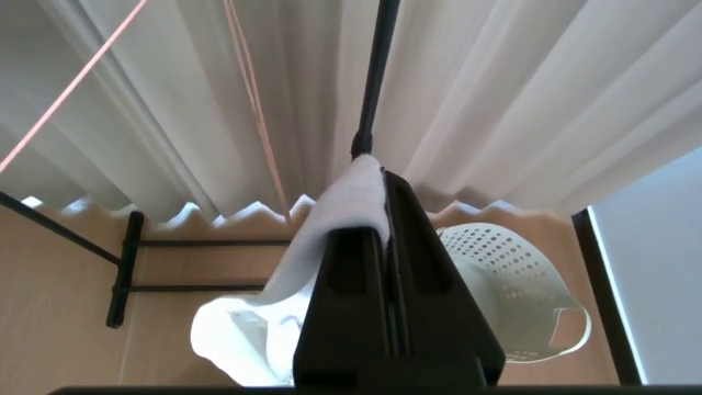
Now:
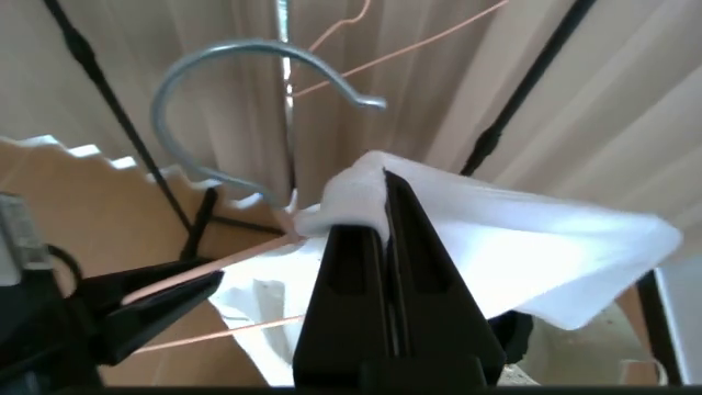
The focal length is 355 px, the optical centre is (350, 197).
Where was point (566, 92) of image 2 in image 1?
[448, 64]
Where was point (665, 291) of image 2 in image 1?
[594, 221]
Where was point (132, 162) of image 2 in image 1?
[38, 202]
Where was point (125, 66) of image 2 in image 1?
out of view
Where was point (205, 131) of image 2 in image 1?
[91, 164]
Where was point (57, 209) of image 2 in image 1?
out of view
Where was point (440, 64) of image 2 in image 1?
[310, 56]
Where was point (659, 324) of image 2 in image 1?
[595, 258]
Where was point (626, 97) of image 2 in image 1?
[508, 60]
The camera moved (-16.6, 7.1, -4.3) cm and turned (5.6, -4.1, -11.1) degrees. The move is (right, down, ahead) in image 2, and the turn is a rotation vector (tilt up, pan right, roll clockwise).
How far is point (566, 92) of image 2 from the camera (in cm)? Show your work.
In image 1: (448, 64)
Lens distortion: small
Without the rotation = (448, 64) rotated by (-5.6, 4.1, 11.1) degrees = (493, 123)
Parallax in x = 493 - 566 = -73 px
Pixels from centre = 493 - 350 = 143 px
Depth = (focal length × move right - pixels from centre × move ahead) / parallax = (355 × (-16.6) - 143 × (-4.3)) / (-73) = (-5893 - (-614.9)) / (-73) = -5278.1 / (-73) = 72.3 cm
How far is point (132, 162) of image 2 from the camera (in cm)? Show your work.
In image 1: (38, 202)
Lens distortion: too large to triangulate
Depth ≈ 132.6 cm
